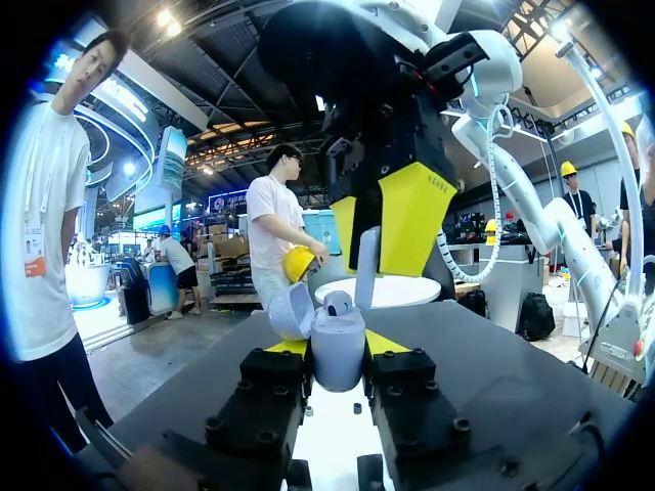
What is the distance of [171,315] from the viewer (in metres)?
2.36

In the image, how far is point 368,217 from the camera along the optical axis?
101 millimetres

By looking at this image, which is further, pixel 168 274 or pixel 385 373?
pixel 168 274

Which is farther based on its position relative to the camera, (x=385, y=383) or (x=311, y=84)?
(x=311, y=84)

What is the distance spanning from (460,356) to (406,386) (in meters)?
0.34

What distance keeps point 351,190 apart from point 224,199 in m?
6.71

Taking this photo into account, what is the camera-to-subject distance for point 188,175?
5126 mm

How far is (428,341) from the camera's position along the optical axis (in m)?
0.40

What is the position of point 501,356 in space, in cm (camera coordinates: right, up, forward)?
(29.2, -18.8, 26.4)

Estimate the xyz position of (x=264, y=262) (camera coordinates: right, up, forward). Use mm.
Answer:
(-373, -61, 1063)

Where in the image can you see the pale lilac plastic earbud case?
(340,332)

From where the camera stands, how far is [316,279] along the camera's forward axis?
1.42 meters

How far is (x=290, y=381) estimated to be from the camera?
6.8cm

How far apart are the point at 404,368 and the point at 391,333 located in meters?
0.43

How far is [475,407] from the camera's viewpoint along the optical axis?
0.566ft

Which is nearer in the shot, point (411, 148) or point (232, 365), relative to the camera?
point (411, 148)

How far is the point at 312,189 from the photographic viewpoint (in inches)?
234.31

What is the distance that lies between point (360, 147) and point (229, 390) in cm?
35.0

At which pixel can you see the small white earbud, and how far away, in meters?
(366, 268), 0.079 meters
